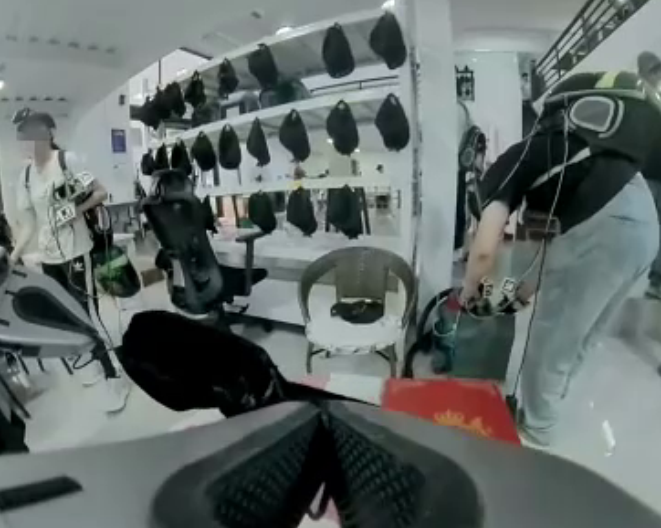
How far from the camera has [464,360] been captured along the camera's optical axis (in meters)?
1.27

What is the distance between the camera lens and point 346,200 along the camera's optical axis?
4.409 feet

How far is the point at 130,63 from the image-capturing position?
8.059ft

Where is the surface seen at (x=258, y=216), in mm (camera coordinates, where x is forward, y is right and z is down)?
(1547, -415, -275)

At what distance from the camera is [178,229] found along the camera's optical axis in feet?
4.58

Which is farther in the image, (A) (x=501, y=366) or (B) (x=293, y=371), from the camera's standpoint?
(B) (x=293, y=371)

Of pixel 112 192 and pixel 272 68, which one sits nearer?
pixel 272 68

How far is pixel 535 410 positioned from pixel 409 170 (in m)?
1.16

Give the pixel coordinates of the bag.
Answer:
(185, 360)

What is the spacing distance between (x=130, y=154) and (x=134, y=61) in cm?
266.9

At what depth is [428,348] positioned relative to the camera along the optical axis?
1.58 meters

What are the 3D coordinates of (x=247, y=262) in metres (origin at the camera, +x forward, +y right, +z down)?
(1.609, -0.497, -0.012)

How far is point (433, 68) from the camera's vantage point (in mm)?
1358

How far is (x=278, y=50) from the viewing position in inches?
54.44

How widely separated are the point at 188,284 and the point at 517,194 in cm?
160.8

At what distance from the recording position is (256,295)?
2.11 meters

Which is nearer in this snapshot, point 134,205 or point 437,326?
point 437,326

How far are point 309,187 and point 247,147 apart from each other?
43.2 cm
